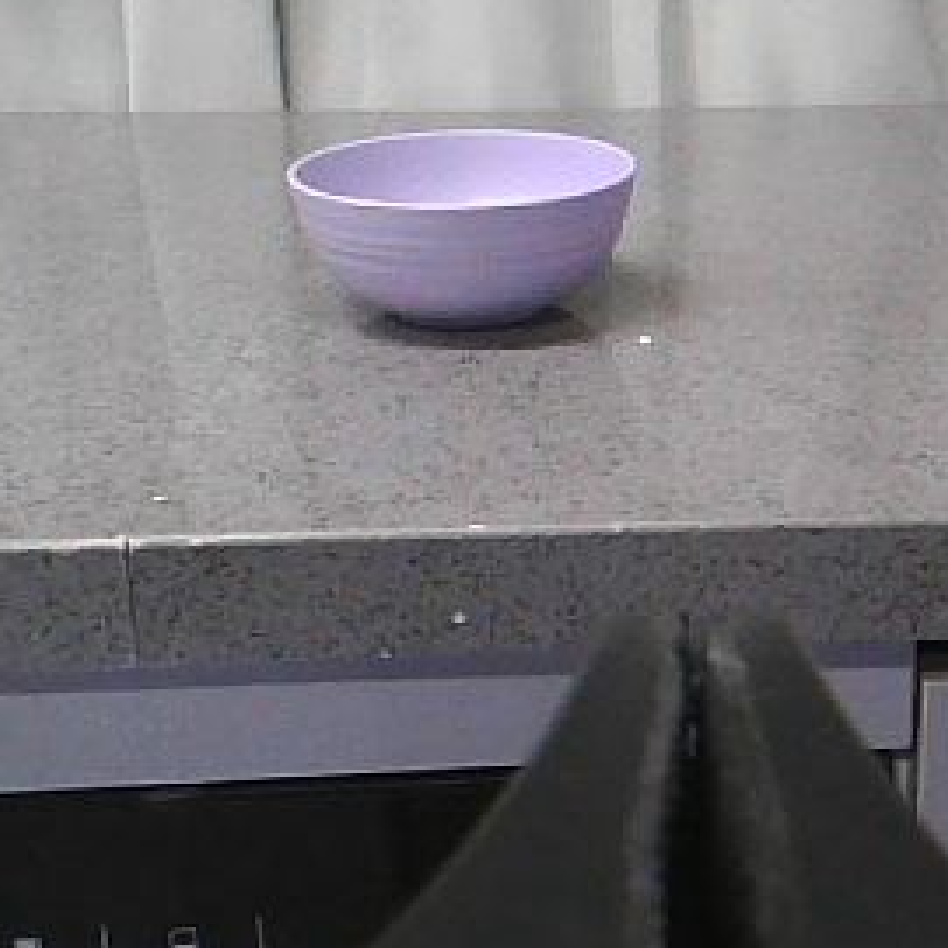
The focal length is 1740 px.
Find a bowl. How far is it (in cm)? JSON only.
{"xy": [446, 225], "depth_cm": 61.2}
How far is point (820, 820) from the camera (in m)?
0.089
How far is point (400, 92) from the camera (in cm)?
110.3
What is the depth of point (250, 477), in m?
0.529
